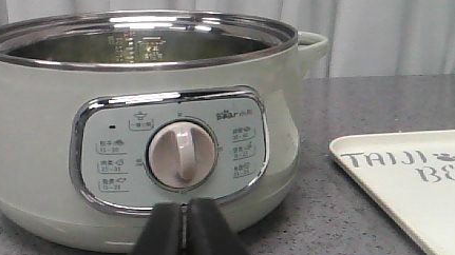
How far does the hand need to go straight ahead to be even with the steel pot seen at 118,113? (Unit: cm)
17 centimeters
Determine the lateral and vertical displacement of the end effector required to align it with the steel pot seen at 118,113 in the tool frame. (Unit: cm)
3 centimeters left, 4 centimeters down
